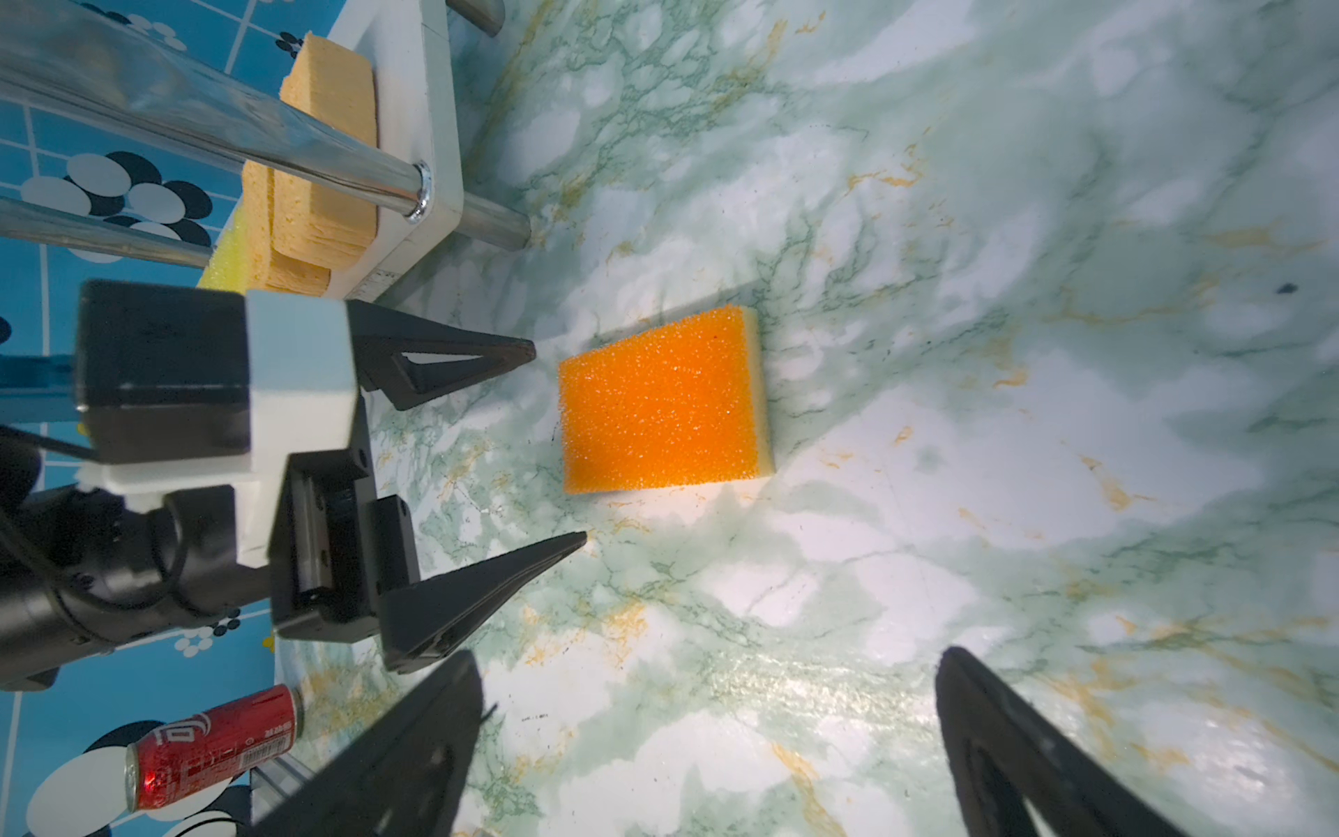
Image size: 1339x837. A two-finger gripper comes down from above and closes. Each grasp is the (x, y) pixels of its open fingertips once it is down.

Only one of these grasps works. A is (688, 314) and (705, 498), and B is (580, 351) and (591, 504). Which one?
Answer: A

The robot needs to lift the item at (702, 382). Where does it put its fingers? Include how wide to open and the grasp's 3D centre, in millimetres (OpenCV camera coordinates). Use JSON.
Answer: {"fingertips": [[651, 319], [668, 509]], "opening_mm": 89, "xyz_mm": [-22, 3, 231]}

